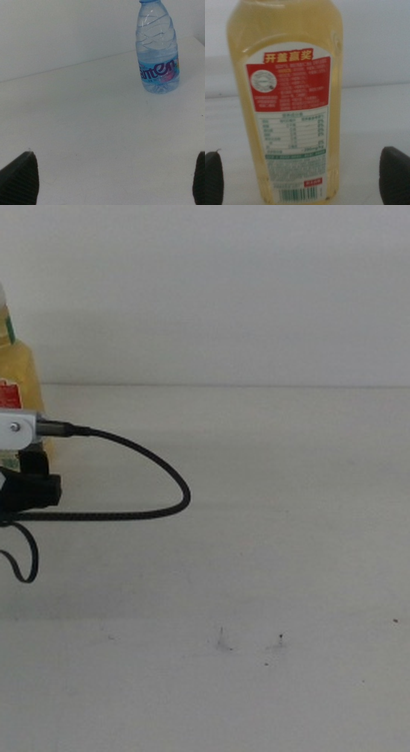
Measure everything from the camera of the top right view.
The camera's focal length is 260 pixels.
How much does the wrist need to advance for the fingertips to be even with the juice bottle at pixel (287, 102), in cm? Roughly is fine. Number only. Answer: 3
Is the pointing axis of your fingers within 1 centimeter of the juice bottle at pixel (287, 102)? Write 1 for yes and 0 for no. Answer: 0
